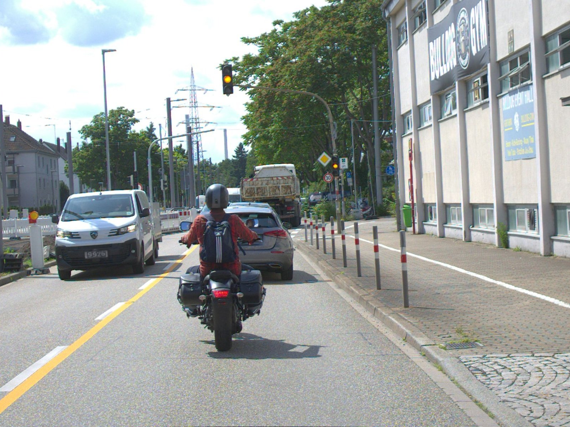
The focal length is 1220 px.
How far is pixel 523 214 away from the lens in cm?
2724

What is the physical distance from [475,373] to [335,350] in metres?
2.21

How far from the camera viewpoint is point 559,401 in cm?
867

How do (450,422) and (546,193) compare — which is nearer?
(450,422)

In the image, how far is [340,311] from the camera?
16650 mm

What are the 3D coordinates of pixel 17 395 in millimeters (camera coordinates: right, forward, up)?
(-2085, 9478, -1406)

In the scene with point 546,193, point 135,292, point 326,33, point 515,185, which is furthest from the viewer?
point 326,33

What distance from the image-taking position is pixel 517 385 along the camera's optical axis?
9.55 metres

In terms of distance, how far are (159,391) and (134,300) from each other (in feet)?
31.6

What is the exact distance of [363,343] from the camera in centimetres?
1268

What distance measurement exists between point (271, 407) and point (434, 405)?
120cm

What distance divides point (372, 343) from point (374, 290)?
6.21 m

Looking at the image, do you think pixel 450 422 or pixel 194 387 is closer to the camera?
pixel 450 422

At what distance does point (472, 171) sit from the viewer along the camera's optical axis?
32194mm

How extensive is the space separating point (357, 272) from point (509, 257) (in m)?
3.38

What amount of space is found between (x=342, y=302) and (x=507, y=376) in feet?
27.6

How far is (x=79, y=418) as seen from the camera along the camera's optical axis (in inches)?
330

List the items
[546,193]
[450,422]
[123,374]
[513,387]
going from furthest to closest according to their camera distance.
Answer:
[546,193] > [123,374] > [513,387] > [450,422]

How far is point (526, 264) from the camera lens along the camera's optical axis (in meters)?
21.8

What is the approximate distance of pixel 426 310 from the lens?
1510cm

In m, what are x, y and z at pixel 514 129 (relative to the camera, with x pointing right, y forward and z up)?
(5.16, 27.47, 1.87)

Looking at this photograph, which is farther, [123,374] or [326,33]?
[326,33]

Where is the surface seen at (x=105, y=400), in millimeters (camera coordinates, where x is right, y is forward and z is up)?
(-1364, 9262, -1416)
